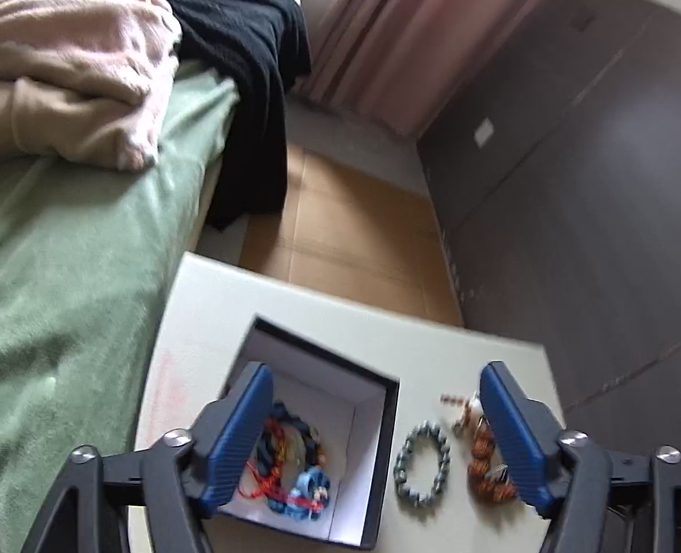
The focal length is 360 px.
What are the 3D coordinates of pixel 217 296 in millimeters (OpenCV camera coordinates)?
(-95, 15, 265)

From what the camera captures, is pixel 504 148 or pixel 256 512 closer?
pixel 256 512

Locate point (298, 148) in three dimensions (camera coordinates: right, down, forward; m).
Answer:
(-0.158, -0.455, 1.212)

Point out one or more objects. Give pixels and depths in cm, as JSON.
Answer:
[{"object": "box", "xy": [380, 455], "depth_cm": 19.5}]

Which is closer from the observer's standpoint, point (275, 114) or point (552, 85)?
point (275, 114)

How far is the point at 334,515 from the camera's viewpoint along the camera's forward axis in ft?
0.649

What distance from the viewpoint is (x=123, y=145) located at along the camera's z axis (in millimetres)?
263

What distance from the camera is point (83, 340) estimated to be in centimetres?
19.3

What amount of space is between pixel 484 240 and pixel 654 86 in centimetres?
71.9

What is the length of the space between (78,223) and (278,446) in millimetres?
234

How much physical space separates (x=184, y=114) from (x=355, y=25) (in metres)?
1.093

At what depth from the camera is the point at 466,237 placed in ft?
3.766

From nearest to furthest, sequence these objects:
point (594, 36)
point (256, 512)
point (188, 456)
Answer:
point (188, 456) < point (256, 512) < point (594, 36)

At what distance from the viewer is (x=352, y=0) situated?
1.042 meters

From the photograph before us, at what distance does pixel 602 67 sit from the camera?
0.690 metres

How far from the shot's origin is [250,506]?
180mm

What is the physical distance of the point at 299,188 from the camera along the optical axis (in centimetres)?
109.1

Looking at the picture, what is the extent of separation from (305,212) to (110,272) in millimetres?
830
